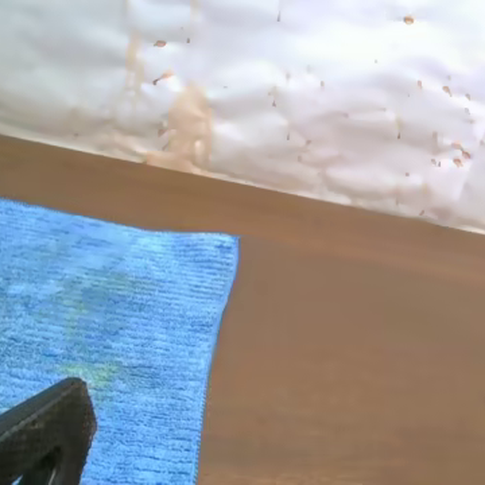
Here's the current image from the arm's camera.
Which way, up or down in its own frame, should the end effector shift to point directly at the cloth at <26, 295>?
Move down.
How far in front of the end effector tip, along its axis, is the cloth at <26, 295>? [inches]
The cloth at <26, 295> is 7.8 inches ahead.
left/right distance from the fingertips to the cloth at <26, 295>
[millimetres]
I'd say 216 millimetres to the left.
